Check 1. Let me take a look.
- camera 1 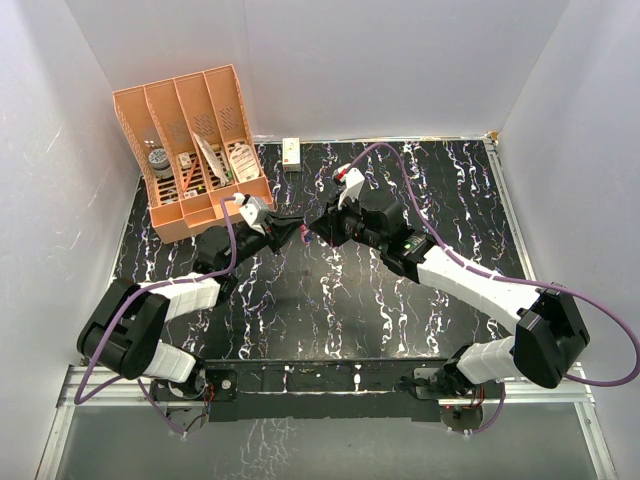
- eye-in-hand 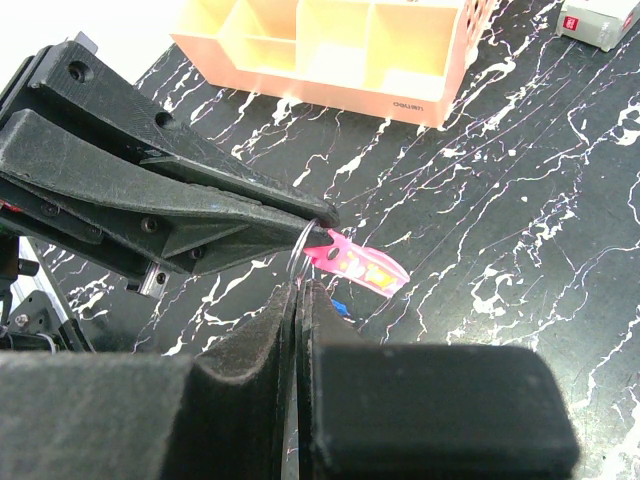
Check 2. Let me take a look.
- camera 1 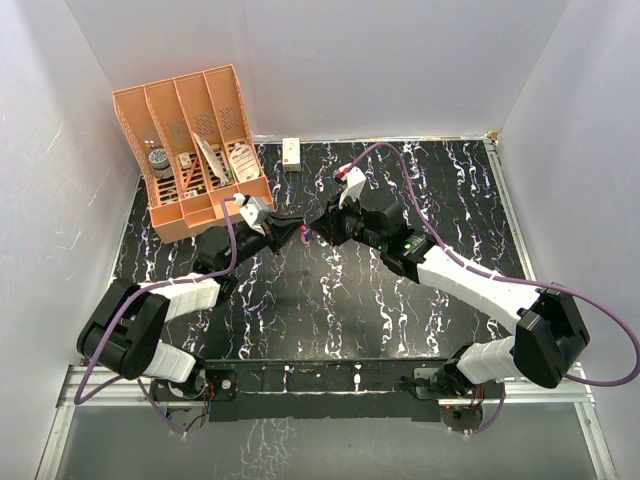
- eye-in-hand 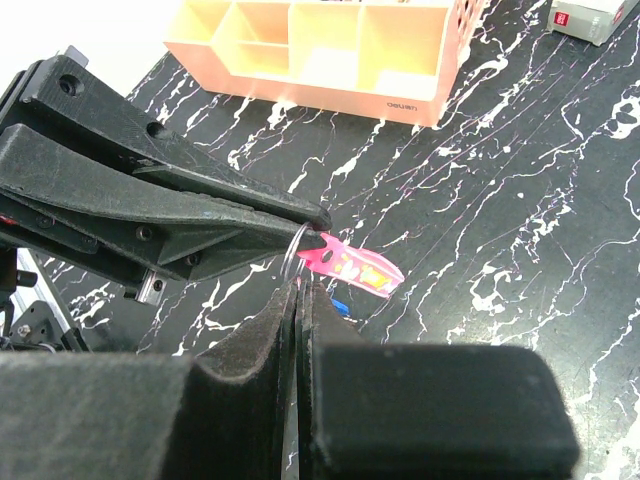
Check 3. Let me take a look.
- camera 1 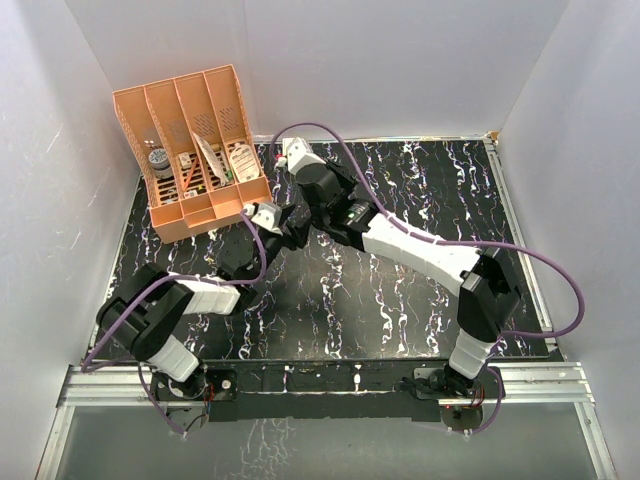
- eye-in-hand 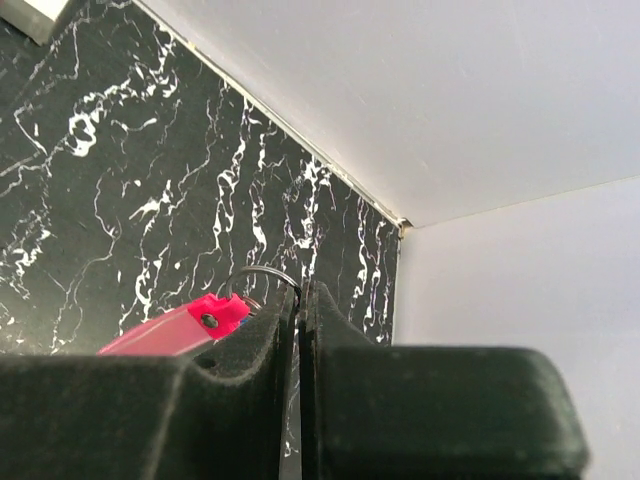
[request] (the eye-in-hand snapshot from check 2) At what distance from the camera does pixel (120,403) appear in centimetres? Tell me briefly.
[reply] The range from the camera to pixel (120,403) is 3.1 centimetres.
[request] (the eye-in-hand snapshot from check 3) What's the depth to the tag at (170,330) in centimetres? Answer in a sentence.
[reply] From where the picture was taken, the tag at (170,330) is about 15.8 centimetres away.
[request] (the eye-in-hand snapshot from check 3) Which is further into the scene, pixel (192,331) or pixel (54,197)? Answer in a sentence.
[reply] Comparing pixel (192,331) with pixel (54,197), the object at greater depth is pixel (54,197).
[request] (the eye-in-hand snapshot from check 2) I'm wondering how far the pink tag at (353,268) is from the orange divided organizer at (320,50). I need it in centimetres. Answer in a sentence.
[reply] In the real scene, the orange divided organizer at (320,50) and the pink tag at (353,268) are separated by 35.5 centimetres, point to point.
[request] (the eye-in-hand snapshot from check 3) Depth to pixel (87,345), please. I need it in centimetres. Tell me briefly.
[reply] Measured from the camera, pixel (87,345) is 32.5 centimetres away.
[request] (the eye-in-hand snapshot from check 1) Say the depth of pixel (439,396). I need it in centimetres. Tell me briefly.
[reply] Looking through the camera, pixel (439,396) is about 3.2 centimetres away.
